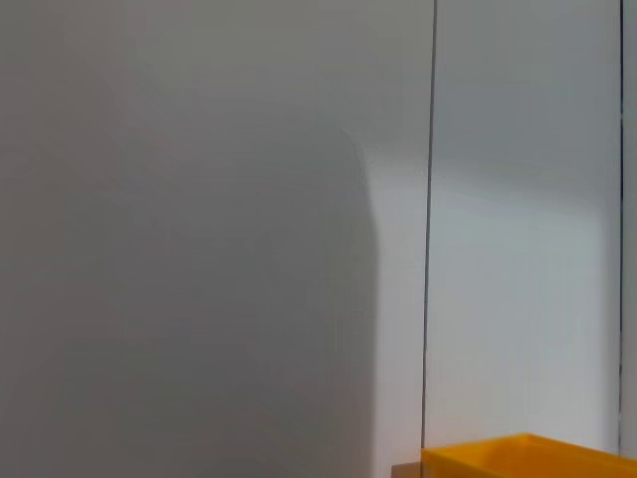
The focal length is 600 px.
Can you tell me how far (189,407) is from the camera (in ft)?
1.26

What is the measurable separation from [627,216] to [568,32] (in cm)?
26.3

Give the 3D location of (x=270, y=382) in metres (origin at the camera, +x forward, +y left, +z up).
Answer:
(0.424, 0.029, -0.098)

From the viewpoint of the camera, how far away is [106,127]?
0.36 metres

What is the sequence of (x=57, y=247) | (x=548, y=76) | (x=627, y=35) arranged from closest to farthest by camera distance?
(x=57, y=247) < (x=548, y=76) < (x=627, y=35)

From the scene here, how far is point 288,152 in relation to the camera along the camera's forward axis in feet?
1.45

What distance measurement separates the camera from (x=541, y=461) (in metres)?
0.54

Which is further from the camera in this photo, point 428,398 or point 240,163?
point 428,398

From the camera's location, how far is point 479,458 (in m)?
0.52

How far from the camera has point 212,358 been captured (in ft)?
1.29

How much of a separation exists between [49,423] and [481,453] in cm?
35.6

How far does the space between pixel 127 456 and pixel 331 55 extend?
1.041 feet

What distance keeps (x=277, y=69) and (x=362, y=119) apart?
0.09 m

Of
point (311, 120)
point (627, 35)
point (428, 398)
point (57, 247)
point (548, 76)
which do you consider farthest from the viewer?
point (627, 35)

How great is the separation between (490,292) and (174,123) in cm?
36.6

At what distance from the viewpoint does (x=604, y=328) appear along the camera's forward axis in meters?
0.77

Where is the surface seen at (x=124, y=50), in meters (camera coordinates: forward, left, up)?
(0.368, 0.112, 0.115)

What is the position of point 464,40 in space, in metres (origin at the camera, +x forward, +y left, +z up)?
(0.576, -0.144, 0.190)

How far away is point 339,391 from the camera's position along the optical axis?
467 millimetres

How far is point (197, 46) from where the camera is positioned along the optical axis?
15.69 inches

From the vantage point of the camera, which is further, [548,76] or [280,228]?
[548,76]

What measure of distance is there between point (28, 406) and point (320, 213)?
234mm
